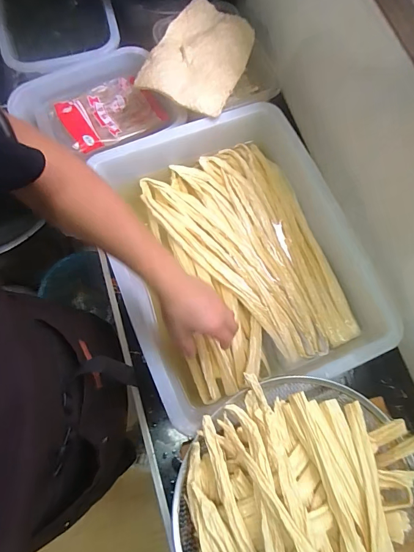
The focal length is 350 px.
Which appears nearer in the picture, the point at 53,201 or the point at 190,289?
the point at 53,201

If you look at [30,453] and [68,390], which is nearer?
[30,453]

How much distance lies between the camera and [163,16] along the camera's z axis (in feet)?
2.303

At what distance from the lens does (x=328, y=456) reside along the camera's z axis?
15.95 inches

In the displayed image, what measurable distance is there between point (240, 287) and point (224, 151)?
284mm

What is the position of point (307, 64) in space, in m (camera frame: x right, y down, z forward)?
(0.204, -0.419, 0.693)

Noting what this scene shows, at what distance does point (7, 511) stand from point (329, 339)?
0.504 m

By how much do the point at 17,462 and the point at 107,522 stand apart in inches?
48.83

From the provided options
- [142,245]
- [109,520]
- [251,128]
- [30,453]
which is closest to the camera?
[30,453]

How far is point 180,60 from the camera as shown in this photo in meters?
0.658

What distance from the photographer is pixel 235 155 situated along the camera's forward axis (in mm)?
709

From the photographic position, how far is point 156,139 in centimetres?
63.2

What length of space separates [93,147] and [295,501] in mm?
650

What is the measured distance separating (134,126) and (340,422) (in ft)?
2.072

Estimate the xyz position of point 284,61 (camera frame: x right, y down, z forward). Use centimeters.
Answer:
(16.9, -45.5, 74.3)

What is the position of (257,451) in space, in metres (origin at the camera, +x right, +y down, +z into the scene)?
(0.062, 0.207, 0.405)

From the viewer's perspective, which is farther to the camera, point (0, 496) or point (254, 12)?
point (254, 12)

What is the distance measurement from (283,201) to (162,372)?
1.322 feet

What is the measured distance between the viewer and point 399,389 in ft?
2.112

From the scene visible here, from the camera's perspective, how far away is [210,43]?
0.663 metres

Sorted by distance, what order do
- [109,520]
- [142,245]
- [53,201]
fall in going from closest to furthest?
[53,201] < [142,245] < [109,520]

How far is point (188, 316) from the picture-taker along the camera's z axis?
0.456 m

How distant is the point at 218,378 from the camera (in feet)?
1.942
